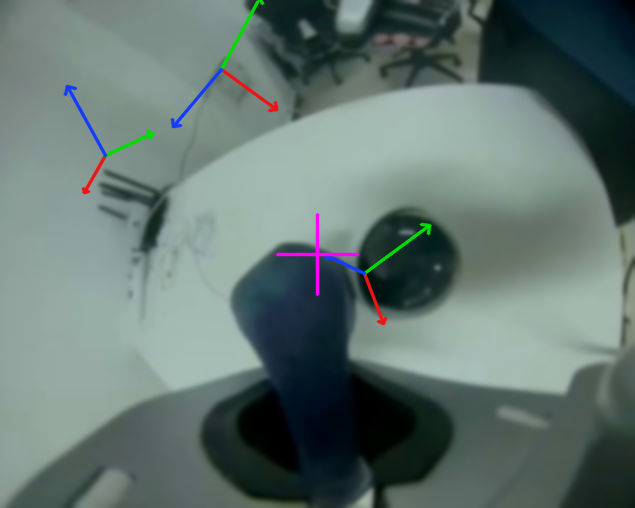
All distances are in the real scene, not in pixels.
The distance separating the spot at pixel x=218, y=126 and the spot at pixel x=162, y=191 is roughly 48.6 cm.
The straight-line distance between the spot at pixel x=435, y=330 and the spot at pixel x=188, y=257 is 46.9 cm.
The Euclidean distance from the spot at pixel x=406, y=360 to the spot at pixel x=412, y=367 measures 1.0 cm.
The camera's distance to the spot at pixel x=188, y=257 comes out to 37.4 cm.
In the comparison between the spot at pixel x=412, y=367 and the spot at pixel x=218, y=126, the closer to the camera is the spot at pixel x=412, y=367.
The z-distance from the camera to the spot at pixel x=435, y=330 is 16.4 cm.
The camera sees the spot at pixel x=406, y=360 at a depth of 16.9 cm.
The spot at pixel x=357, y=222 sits 22.6 cm from the camera.
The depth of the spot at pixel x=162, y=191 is 52.1 cm.
